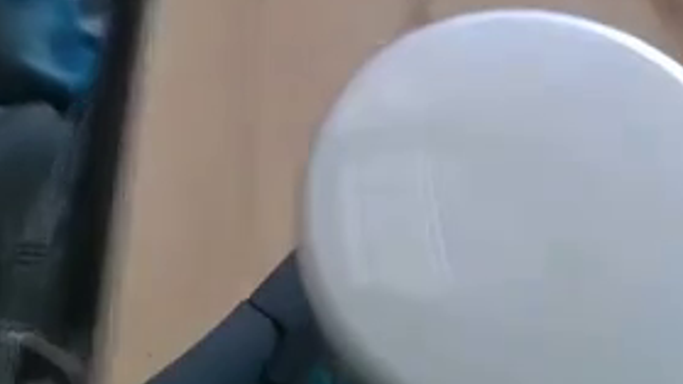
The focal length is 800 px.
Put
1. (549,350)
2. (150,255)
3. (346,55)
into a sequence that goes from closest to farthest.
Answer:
(549,350)
(150,255)
(346,55)

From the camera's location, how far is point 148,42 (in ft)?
1.114

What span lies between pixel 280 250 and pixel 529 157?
0.223 m

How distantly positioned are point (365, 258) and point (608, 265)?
17 millimetres

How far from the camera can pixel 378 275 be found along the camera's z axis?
5.6 cm

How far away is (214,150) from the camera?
0.305 metres

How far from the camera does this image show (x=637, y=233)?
5.6cm

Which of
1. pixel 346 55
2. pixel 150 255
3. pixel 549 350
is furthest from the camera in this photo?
pixel 346 55

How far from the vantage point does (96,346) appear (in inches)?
10.66

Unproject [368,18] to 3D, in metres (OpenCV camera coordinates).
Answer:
(0.012, -0.073, 0.327)

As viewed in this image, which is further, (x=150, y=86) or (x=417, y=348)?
(x=150, y=86)

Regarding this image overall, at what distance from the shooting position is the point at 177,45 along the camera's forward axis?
33.6 cm

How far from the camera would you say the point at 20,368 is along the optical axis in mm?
222

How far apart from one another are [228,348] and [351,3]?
28.3 cm

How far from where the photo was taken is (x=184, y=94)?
322 millimetres

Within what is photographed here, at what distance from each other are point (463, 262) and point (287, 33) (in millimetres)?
285

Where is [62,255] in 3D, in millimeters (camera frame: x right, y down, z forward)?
(-97, 21, 283)

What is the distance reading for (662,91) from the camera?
0.062 meters

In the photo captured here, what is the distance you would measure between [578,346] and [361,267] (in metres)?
0.015

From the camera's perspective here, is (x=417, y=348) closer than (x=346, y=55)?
Yes

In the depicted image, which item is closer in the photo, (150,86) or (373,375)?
(373,375)

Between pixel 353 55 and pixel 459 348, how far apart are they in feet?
0.895

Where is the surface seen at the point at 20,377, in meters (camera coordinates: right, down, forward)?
(-0.086, 0.049, 0.222)
